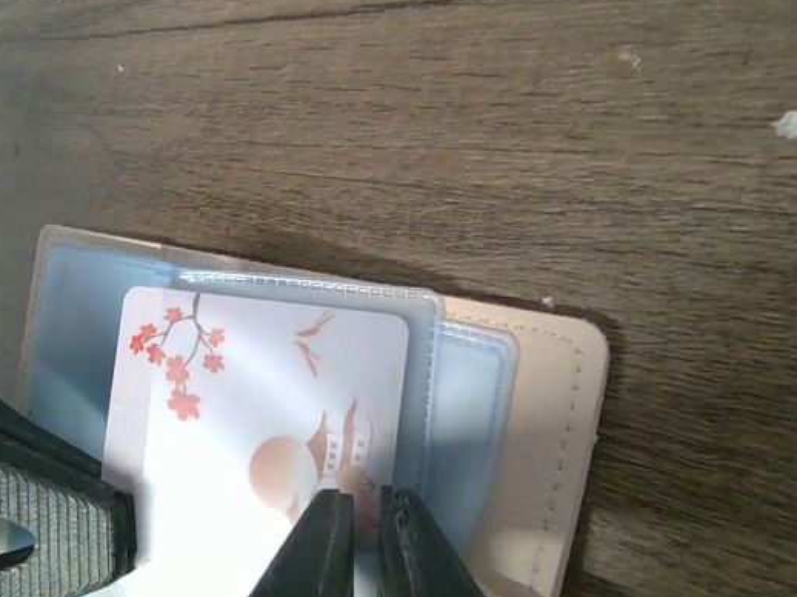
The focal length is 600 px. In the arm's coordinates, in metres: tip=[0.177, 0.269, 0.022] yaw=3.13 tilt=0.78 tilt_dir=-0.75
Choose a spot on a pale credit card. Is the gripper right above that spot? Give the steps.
Pale credit card: pixel (253, 406)
Where the gripper would land: (371, 525)
Error right in the picture ≈ -0.021 m
Error up in the picture ≈ 0.018 m
Picture right, in the arm's axes = (cos(yaw), sin(yaw)) = (cos(3.13), sin(3.13)) = (-1.000, 0.012)
Picture up, in the arm's axes = (-sin(yaw), cos(yaw)) = (-0.012, -1.000)
Move = error right · picture right + error up · picture up = -0.021 · (-1.000, 0.012) + 0.018 · (-0.012, -1.000) = (0.021, -0.018) m
Target = tip + move = (0.177, 0.269) + (0.021, -0.018) = (0.198, 0.251) m
Length of the move = √(0.021² + (-0.018)²) = 0.028 m
Lined up (within 0.02 m)? 0.028 ≥ 0.02, so no
